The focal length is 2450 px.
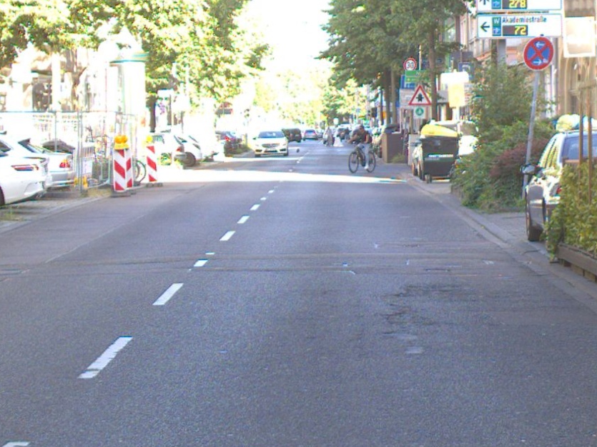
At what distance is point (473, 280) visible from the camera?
80.3 feet

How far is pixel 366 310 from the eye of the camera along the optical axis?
20224 mm

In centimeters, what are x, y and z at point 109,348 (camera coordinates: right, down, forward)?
(-128, 84, 1670)

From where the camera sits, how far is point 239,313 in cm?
1975

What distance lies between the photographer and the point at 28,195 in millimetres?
45648

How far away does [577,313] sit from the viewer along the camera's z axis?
20.1 m

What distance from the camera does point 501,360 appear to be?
16.0m

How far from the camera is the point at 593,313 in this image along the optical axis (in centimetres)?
2010

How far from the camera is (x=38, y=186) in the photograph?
45711 millimetres

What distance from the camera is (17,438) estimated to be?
466 inches
